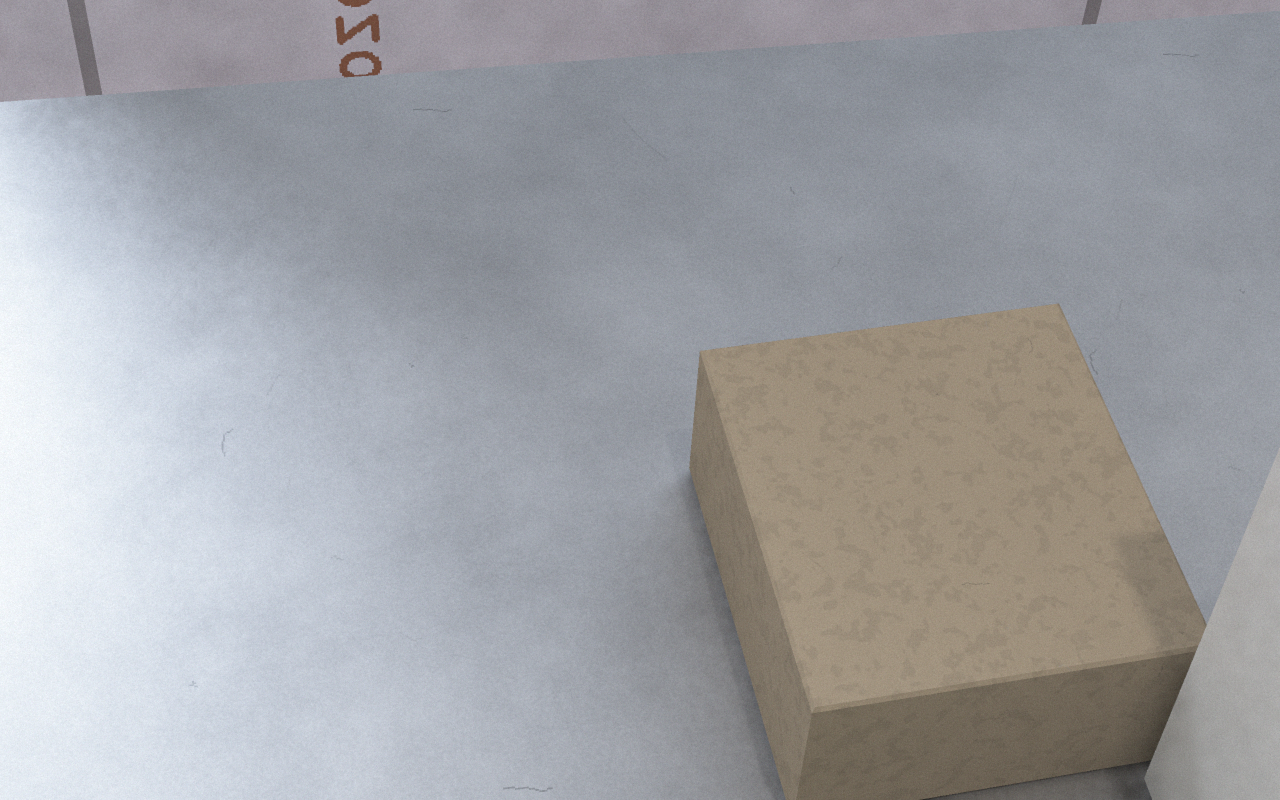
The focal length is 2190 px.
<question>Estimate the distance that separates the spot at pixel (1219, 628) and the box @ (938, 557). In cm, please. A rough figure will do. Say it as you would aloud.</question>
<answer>Six centimetres</answer>
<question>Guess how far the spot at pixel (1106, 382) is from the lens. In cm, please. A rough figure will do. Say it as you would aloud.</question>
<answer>Fifty-four centimetres</answer>
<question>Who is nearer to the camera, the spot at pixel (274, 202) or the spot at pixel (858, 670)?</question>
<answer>The spot at pixel (858, 670)</answer>
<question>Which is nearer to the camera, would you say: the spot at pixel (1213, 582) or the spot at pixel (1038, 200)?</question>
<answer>The spot at pixel (1213, 582)</answer>
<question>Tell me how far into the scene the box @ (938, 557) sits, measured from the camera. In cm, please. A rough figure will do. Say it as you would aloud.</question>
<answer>Forty-five centimetres</answer>
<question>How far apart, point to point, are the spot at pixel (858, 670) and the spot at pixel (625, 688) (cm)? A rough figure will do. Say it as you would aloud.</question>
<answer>Seven centimetres</answer>
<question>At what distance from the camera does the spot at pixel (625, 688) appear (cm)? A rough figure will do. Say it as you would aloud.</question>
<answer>Forty-eight centimetres</answer>
